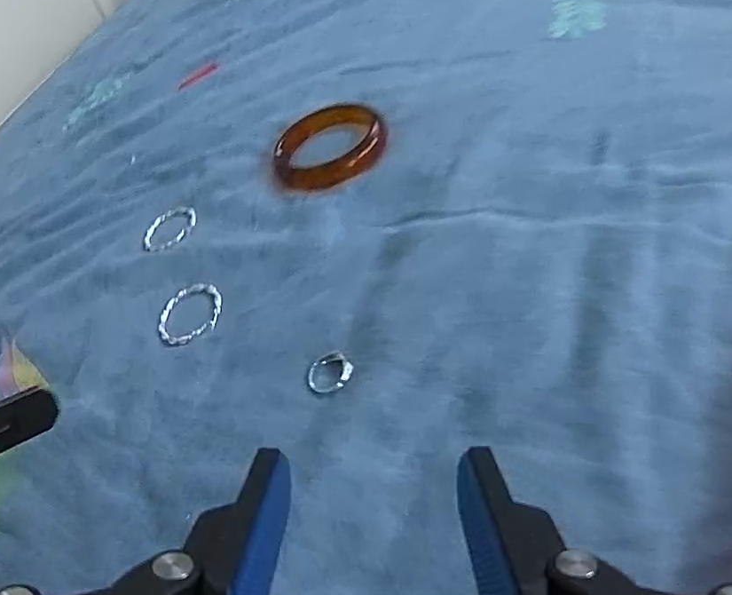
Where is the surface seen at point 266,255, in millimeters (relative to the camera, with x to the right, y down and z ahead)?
(-55, -23, 297)

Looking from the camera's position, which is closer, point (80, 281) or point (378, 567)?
point (378, 567)

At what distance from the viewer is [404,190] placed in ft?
0.967

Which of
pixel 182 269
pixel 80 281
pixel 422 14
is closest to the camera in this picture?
pixel 182 269

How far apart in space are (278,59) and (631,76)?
300mm

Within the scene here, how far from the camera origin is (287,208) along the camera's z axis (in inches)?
12.47

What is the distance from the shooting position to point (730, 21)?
333 mm

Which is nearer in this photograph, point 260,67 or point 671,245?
point 671,245

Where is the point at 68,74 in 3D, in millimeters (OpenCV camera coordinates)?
(-473, -360, 724)

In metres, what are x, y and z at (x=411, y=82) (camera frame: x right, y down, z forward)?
(0.032, -0.152, 0.364)

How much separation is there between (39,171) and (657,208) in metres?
0.559

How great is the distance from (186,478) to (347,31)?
0.401m

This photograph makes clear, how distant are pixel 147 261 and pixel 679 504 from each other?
316mm

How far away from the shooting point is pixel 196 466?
232 mm

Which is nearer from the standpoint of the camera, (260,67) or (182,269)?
(182,269)

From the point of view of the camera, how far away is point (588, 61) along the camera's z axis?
1.086 feet

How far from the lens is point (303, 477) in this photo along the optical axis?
0.212m

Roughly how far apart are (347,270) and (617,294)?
130 millimetres

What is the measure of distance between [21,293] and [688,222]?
17.35 inches

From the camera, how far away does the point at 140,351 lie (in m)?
0.285

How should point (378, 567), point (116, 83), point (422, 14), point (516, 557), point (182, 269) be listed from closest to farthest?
point (516, 557) → point (378, 567) → point (182, 269) → point (422, 14) → point (116, 83)

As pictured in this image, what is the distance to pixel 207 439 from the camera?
9.40 inches

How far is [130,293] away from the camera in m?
0.316
